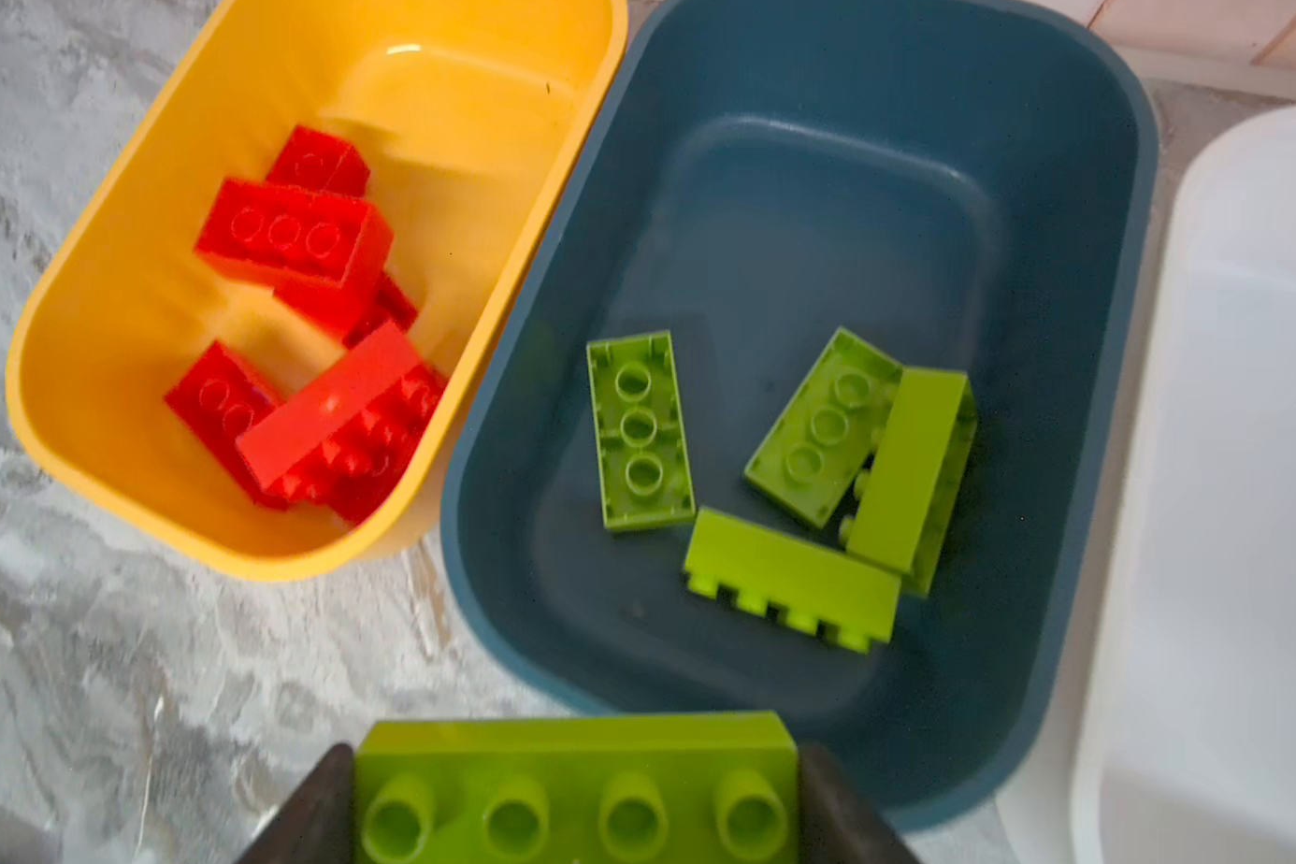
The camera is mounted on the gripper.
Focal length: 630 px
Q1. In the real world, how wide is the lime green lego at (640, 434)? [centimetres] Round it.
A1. around 3 centimeters

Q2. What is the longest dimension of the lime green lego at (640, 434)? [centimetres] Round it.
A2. around 7 centimeters

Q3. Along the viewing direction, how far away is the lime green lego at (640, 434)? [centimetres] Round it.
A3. around 23 centimeters

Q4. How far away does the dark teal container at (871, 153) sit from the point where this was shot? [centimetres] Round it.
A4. around 27 centimeters

